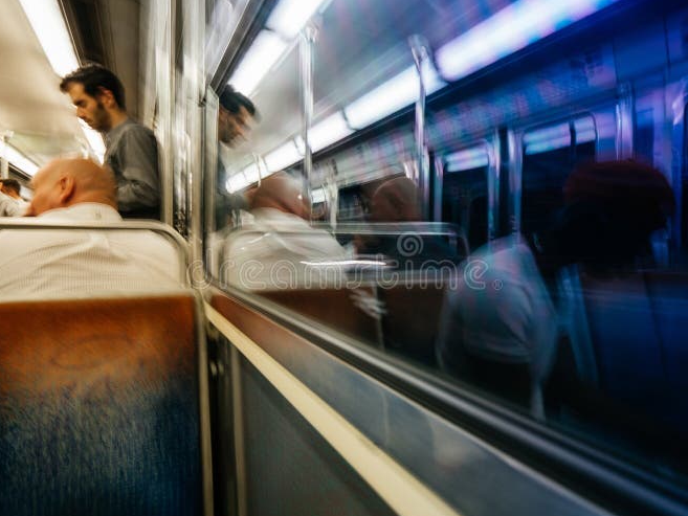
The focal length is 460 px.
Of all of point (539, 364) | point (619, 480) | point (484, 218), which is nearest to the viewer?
point (619, 480)

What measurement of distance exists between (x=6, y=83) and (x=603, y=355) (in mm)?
6852

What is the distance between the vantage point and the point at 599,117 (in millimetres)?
1777

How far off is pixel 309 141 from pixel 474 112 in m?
0.90

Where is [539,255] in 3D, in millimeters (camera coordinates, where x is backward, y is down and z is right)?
(-1109, -5, 470)

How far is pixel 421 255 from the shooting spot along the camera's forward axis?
1778 millimetres

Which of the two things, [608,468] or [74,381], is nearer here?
[608,468]

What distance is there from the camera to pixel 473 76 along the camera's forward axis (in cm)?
212

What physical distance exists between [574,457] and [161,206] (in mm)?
2527

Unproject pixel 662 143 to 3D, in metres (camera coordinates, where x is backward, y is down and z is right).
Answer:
(-1.86, -0.46, 1.28)

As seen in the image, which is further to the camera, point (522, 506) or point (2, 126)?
point (2, 126)

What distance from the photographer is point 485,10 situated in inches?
85.7

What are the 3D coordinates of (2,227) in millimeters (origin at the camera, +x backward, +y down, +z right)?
(-1334, -87, -982)

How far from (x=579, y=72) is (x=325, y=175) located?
6.00 feet

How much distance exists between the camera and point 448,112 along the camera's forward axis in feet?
8.09

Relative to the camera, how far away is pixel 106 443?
4.17ft

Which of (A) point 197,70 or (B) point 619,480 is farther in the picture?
(A) point 197,70

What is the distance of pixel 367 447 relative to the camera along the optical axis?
0.53m

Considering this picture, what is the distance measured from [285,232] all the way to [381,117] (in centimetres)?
137

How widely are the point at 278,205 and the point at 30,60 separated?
445 centimetres

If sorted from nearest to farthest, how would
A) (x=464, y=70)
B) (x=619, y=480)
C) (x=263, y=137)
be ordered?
(x=619, y=480)
(x=464, y=70)
(x=263, y=137)

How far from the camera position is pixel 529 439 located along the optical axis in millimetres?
385

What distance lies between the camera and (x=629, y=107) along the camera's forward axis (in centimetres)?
186
